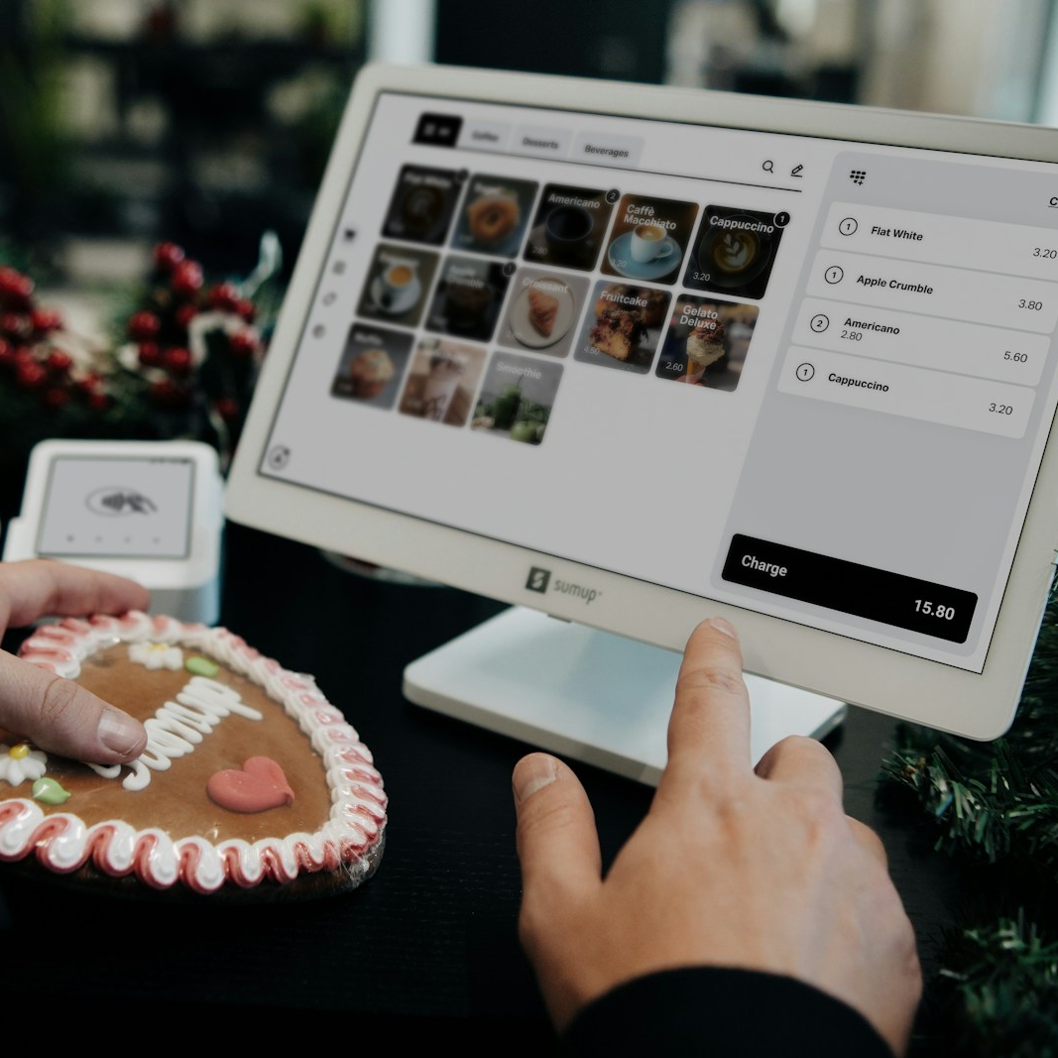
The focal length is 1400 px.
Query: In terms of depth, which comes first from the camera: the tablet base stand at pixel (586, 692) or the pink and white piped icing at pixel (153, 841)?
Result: pink and white piped icing
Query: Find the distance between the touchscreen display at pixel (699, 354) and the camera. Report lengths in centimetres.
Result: 51
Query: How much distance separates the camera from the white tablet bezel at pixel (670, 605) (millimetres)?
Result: 499
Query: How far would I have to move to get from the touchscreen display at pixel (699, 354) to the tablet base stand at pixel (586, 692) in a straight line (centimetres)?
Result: 13
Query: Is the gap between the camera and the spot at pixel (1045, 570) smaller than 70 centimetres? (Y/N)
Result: Y
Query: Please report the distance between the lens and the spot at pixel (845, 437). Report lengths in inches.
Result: 19
